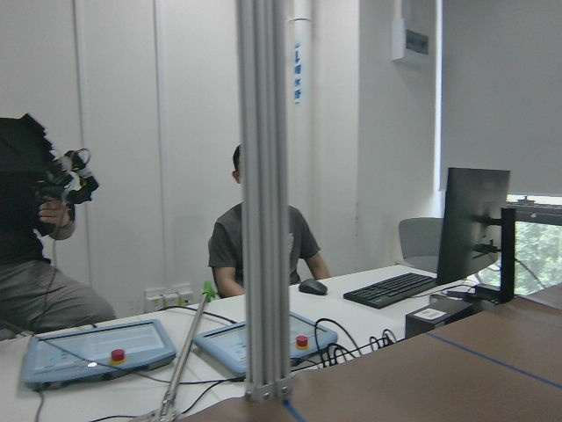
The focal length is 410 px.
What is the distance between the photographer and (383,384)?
0.687 meters

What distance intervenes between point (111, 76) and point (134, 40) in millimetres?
225

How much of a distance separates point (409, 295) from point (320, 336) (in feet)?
1.351

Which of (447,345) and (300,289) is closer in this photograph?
(447,345)

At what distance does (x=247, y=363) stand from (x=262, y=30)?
0.505 metres

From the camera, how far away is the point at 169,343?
0.906m

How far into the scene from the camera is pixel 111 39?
199.2 centimetres

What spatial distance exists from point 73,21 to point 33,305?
1.379 m

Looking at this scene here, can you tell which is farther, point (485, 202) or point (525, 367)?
point (485, 202)

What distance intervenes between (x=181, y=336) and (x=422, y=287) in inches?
30.26

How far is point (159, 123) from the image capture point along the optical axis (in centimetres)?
213.7

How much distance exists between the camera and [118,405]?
0.722 meters

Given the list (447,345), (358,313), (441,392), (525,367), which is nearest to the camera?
(441,392)

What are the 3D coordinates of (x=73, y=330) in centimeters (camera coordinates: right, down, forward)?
(-50.6, 28.6, 99.1)

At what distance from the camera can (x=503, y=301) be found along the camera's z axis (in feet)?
3.533

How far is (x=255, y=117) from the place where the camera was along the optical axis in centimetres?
58.1

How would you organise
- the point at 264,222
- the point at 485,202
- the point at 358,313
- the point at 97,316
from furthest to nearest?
the point at 97,316 → the point at 358,313 → the point at 485,202 → the point at 264,222

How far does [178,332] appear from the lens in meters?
0.989

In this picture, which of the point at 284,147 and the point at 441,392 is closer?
the point at 284,147

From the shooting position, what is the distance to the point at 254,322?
0.635m

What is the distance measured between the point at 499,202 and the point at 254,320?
0.766m

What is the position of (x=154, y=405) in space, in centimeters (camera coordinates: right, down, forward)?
(-22.2, 34.0, 71.7)

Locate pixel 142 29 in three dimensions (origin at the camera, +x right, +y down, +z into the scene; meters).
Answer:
(-0.700, -0.928, 2.062)
